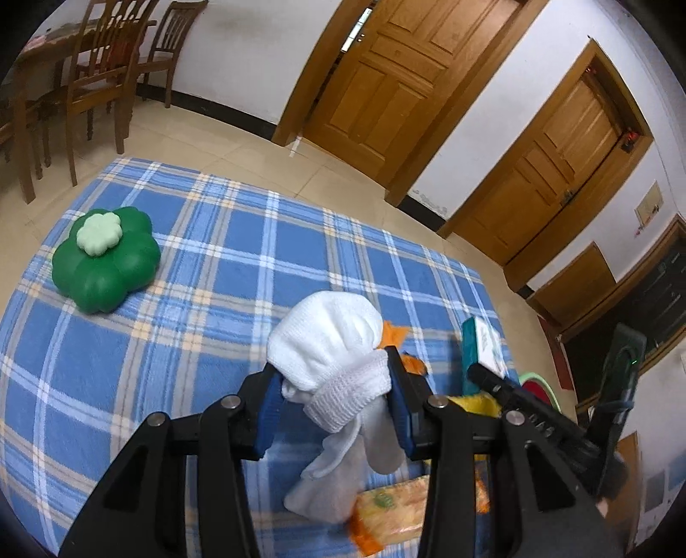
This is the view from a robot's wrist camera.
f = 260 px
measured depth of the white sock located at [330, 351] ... 0.10 meters
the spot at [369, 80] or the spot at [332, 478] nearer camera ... the spot at [332, 478]
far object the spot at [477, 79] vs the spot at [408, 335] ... the spot at [477, 79]
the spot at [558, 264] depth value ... 1.70 meters
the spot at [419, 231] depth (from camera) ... 1.71 meters
